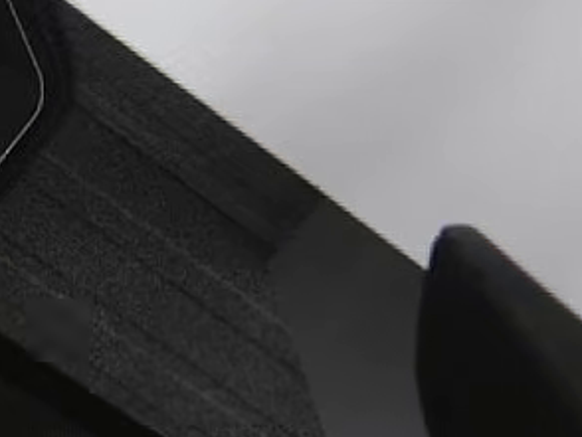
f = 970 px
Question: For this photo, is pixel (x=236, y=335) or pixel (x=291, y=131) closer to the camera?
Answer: Looks like pixel (x=291, y=131).

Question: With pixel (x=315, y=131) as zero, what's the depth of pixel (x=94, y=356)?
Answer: Around 78.9 cm deeper.

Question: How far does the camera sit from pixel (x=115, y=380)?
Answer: Roughly 107.5 cm from the viewpoint.

